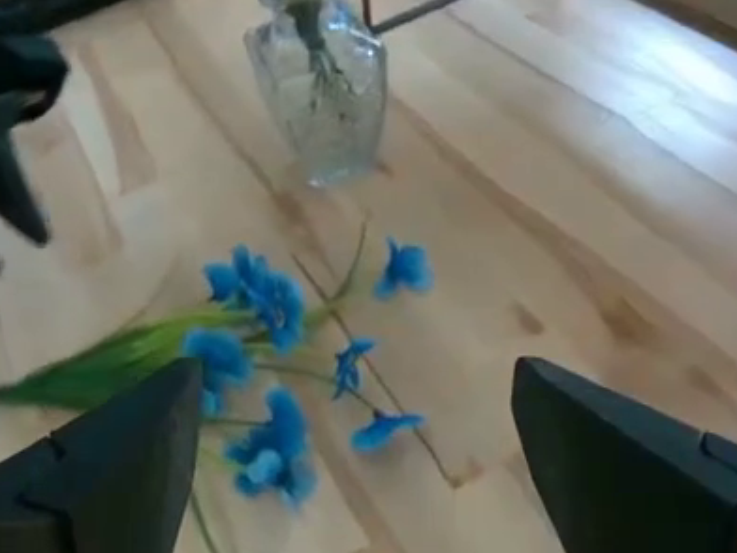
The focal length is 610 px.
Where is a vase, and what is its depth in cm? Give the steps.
Position in the image: (314, 51)
Edges: (261, 94), (384, 53)
Size in pixels = √((384 - 261)² + (94 - 53)²) = 130 px
Actual size ≈ 7.3 cm
Depth = focal length × actual size / size in pixels = 610 × 7.3 / 130 = 34.3 cm
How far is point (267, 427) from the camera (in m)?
0.293
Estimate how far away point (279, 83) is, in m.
0.336
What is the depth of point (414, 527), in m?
0.263
